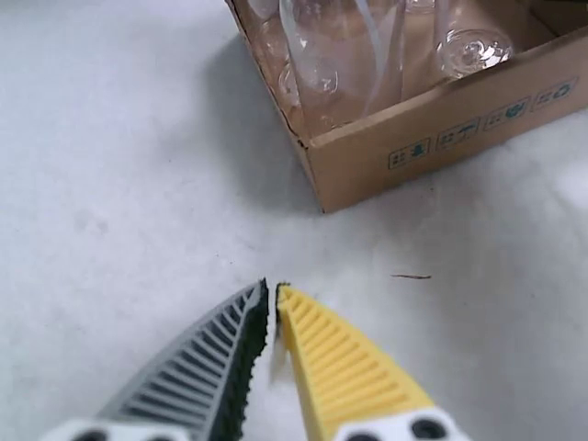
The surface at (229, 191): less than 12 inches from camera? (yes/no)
Yes.
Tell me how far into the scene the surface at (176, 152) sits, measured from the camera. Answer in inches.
9.2 inches.
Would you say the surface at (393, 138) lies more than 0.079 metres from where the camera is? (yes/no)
Yes.
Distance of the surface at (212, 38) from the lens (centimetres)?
27.9 centimetres.
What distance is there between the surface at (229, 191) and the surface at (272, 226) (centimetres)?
3.3 centimetres.
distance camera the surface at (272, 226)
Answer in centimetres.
19.8 centimetres.
